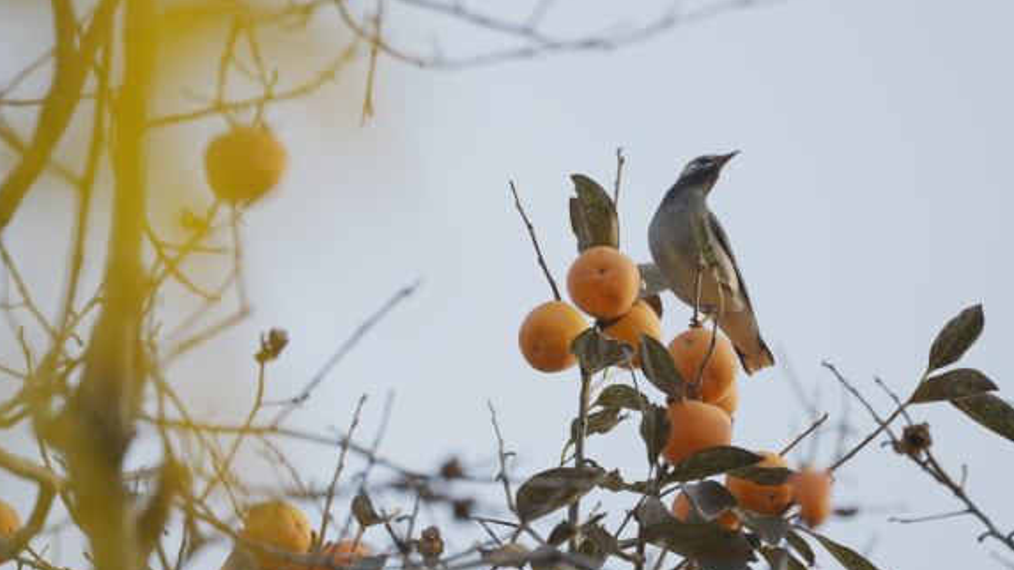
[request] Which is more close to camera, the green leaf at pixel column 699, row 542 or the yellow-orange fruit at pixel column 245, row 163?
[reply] the yellow-orange fruit
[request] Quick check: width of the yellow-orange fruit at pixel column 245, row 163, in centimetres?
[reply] about 6.7 cm
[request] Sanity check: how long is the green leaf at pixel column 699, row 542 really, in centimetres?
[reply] about 10.4 cm
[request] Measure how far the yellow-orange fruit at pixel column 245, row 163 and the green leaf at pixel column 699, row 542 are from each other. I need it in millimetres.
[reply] about 544 mm
